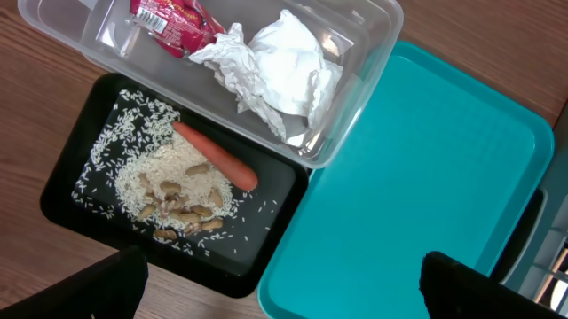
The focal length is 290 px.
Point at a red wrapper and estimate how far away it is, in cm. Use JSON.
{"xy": [169, 16], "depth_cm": 33.3}
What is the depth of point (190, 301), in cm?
38.8
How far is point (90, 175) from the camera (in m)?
0.36
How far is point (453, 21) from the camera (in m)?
0.39
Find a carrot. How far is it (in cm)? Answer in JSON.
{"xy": [216, 157], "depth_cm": 35.5}
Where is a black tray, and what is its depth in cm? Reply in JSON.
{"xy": [80, 167], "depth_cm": 35.4}
